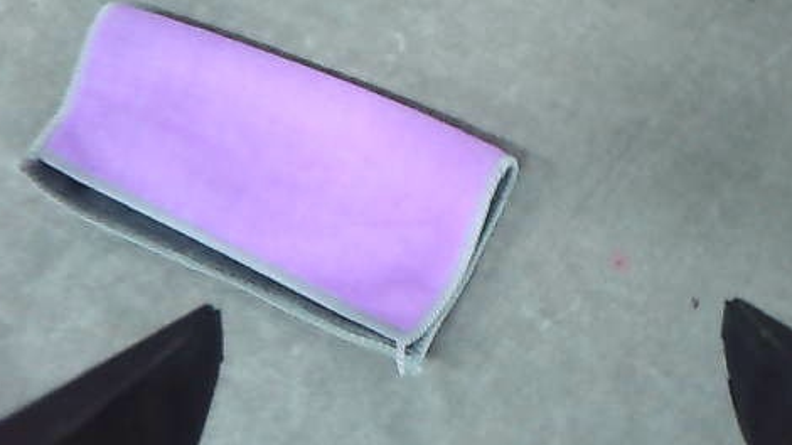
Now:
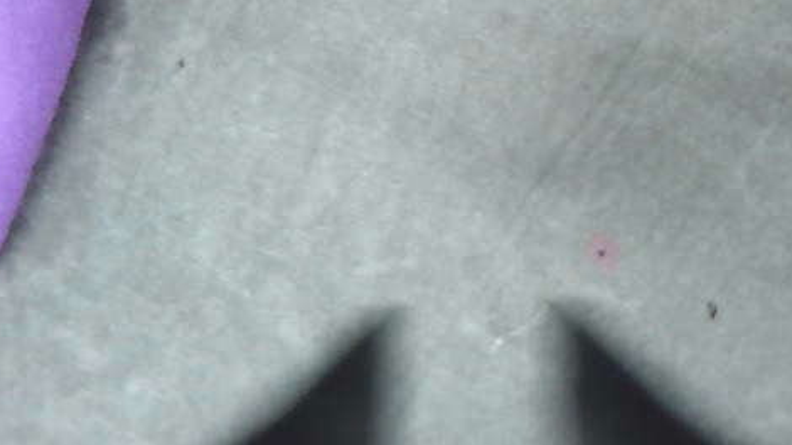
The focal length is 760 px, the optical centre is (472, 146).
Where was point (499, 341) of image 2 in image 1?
[547, 322]
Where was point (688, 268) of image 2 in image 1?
[678, 274]
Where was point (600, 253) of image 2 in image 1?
[618, 263]
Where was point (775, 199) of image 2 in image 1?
[738, 228]
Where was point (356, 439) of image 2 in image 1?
on the gripper
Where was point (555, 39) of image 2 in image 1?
[588, 119]
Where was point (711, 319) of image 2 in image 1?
[694, 309]
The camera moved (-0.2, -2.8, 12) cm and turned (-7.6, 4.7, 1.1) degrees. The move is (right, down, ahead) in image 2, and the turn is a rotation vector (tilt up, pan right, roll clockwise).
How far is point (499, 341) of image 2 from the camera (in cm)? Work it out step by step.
Match in image 1: (547, 322)
Lens distortion: small
Corrected for the turn = (547, 322) rotated by (7.6, -4.7, -1.1) degrees = (486, 217)
Disparity in y = 217 - 341 = -124 px
Pixels from centre = 217 - 146 = 71 px
Depth = (focal length · move down - pixels from centre · move ahead) / disparity = (760 · (-2.8) - 71 · 12) / (-124) = (-2128 - 852) / (-124) = -2980 / (-124) = 24.0 cm
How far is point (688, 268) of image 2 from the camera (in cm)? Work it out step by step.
Match in image 1: (678, 274)
Lens distortion: small
Corrected for the turn = (678, 274) rotated by (7.6, -4.7, -1.1) degrees = (612, 167)
Disparity in y = 167 - 268 = -101 px
Pixels from centre = 167 - 146 = 21 px
Depth = (focal length · move down - pixels from centre · move ahead) / disparity = (760 · (-2.8) - 21 · 12) / (-101) = (-2128 - 252) / (-101) = -2380 / (-101) = 23.6 cm
